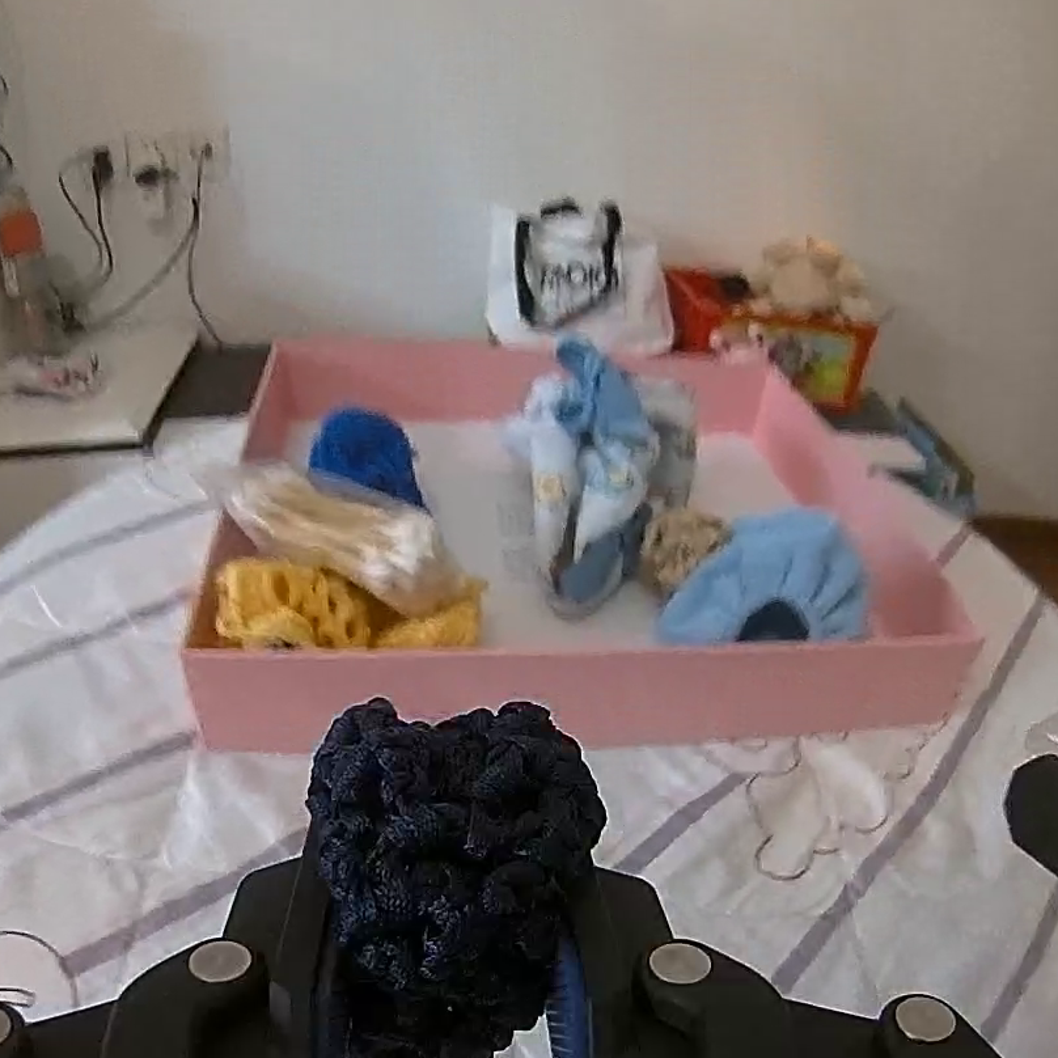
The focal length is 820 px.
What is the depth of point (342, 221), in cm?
129.2
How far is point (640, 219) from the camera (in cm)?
131.3
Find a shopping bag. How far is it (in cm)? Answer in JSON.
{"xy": [575, 273], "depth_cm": 122.7}
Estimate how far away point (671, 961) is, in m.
0.07
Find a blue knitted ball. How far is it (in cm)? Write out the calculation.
Position in the image: (365, 456)
Edges: (315, 436), (415, 465)
Span in pixels = sqrt((415 - 315)**2 + (465 - 436)**2) = 104 px
Physical span ~ 4.8 cm
Distance = focal length * physical span / span in pixels = 820 * 4.8 / 104 = 37.8 cm
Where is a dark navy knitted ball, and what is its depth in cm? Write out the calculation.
Position in the image: (451, 864)
Edges: (331, 894), (572, 899)
Span in pixels = sqrt((572 - 331)**2 + (899 - 894)**2) = 241 px
Physical span ~ 2.7 cm
Distance = focal length * physical span / span in pixels = 820 * 2.7 / 241 = 9.2 cm
